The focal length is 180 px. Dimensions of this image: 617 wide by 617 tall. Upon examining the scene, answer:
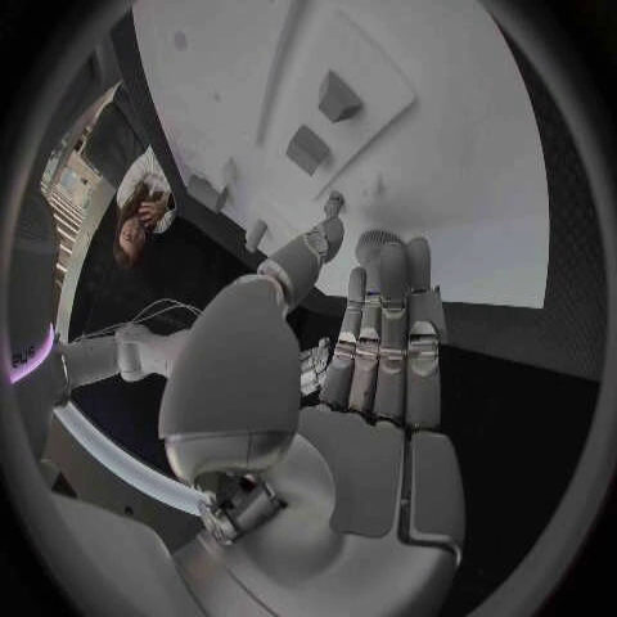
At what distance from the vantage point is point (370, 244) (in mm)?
155

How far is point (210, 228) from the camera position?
17.06 inches

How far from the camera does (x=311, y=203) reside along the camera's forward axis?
6.32 inches

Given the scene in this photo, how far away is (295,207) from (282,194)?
0.058ft

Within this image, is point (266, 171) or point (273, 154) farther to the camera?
point (266, 171)

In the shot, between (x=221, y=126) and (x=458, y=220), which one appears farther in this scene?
(x=221, y=126)

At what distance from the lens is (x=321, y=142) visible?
3.66 inches

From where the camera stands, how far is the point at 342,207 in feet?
0.486

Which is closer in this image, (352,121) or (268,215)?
(352,121)

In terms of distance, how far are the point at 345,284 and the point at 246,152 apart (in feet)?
0.731

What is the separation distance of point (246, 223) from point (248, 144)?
6.30 inches

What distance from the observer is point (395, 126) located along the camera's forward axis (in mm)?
70

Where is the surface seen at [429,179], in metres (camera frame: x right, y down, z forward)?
(0.073, -0.065, 0.083)

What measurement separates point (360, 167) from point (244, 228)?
25.8cm

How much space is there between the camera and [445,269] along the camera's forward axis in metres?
0.134

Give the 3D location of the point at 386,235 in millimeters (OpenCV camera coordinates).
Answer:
(66, -53, 144)

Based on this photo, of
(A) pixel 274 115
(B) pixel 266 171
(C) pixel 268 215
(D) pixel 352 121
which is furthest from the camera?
(C) pixel 268 215

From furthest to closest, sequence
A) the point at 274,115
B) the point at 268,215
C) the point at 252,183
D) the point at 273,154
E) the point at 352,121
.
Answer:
the point at 268,215
the point at 252,183
the point at 273,154
the point at 274,115
the point at 352,121

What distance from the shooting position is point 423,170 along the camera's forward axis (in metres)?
0.081

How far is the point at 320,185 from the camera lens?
0.427 ft

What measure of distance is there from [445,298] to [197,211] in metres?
0.526

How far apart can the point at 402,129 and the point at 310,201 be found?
102 mm

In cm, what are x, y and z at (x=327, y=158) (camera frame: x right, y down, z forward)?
(1.1, -8.4, 10.5)
